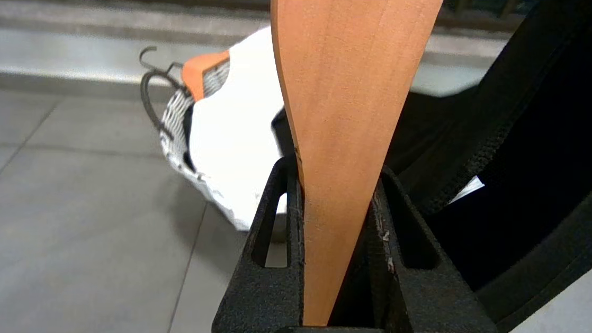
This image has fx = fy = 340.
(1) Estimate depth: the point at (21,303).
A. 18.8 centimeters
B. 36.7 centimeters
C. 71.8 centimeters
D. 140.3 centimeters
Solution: C
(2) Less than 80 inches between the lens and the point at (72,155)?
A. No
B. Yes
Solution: B
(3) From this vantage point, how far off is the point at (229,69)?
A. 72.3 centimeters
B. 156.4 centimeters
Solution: A
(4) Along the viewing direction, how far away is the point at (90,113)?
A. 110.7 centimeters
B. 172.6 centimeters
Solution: A
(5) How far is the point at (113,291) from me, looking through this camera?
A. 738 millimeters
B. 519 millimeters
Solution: A
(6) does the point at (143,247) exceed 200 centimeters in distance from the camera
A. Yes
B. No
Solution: B
